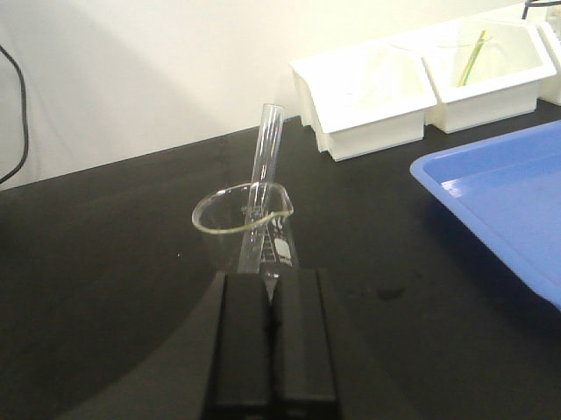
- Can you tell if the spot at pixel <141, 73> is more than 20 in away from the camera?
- Yes
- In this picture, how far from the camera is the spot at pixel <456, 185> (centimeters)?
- 48.1 cm
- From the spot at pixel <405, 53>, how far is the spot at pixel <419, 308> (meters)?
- 0.400 m
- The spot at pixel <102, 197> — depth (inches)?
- 27.4 in
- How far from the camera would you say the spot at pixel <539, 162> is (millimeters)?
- 481 mm
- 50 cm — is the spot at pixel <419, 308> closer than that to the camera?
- Yes
